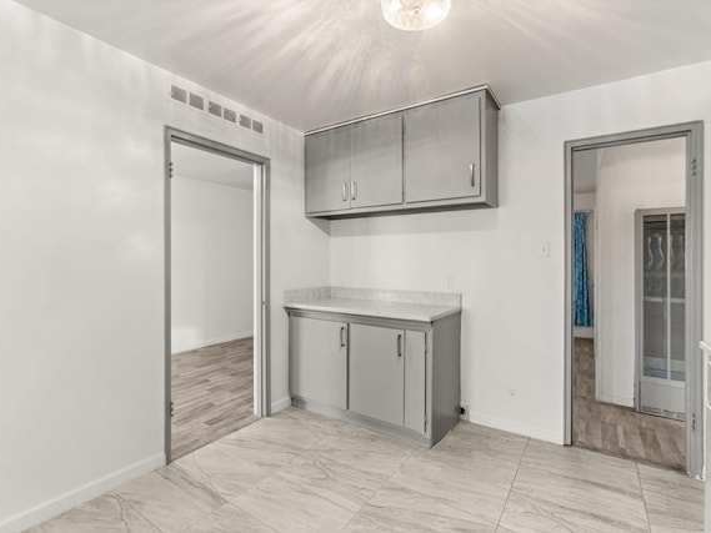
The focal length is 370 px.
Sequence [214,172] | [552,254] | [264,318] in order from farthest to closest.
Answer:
[214,172]
[264,318]
[552,254]

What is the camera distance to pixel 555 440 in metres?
2.57

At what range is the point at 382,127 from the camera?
2.95 metres

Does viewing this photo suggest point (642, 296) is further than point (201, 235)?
No

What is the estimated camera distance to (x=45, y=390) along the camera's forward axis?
1.86m

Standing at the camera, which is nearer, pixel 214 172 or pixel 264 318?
pixel 264 318

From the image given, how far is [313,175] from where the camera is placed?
3.38m

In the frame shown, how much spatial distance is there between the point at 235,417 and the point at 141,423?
89 cm

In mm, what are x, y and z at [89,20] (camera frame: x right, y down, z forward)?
(-1332, -1233, 1873)

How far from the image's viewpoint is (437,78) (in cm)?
238

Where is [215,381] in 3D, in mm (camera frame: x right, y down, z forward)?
(-1496, 1232, 3983)

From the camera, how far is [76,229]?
1.96 m

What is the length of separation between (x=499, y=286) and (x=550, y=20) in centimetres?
169

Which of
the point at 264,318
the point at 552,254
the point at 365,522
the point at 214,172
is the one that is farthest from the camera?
the point at 214,172

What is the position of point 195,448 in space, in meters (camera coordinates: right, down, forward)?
(-1.10, 1.25, 2.56)

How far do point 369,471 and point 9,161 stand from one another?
249cm

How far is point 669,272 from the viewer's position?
3160 millimetres

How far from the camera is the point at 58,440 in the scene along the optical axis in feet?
6.24

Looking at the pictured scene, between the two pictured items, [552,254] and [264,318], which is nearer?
[552,254]

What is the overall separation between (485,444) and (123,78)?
326cm

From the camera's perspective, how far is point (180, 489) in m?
2.10

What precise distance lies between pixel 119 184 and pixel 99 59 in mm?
671

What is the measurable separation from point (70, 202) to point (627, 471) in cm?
352
